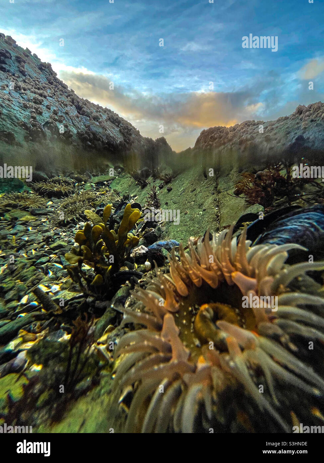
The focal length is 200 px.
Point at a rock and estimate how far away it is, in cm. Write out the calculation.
Pixel: (111, 311)
Edge pixels: (94, 338), (127, 286)
Size in pixels = √((127 − 94)² + (338 − 286)²) = 62 px
Actual size ≈ 5.1 cm
Distance = focal length × actual size / size in pixels = 200 × 5.1 / 62 = 16.5 cm
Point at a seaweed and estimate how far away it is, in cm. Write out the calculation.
Pixel: (102, 250)
Edge pixels: (81, 289), (128, 204)
Size in pixels = √((128 − 81)² + (289 − 204)²) = 97 px
Actual size ≈ 10.2 cm
Distance = focal length × actual size / size in pixels = 200 × 10.2 / 97 = 21.0 cm
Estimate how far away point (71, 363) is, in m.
0.147
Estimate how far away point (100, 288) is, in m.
0.192
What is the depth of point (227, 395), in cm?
9.7
